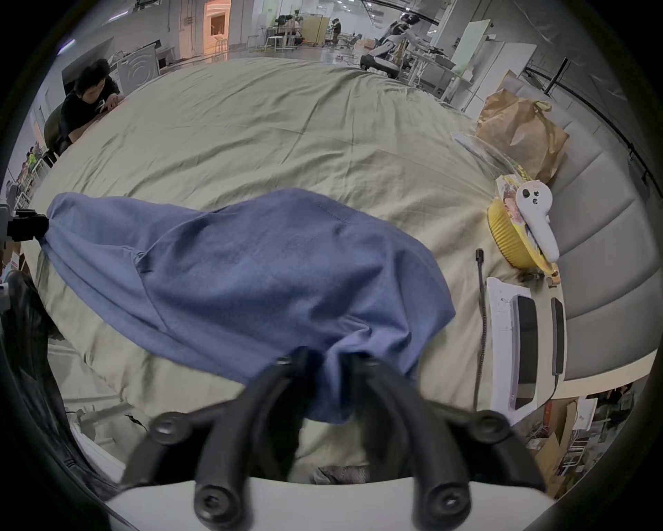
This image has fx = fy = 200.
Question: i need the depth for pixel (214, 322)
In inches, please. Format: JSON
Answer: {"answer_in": 5.0}

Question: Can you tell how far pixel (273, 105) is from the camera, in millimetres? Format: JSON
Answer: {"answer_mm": 272}

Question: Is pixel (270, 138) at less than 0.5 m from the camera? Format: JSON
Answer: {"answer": true}

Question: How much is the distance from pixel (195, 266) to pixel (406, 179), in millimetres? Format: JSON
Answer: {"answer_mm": 269}

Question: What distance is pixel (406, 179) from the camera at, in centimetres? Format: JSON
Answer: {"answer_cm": 24.3}

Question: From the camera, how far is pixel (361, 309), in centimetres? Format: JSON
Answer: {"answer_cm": 13.5}

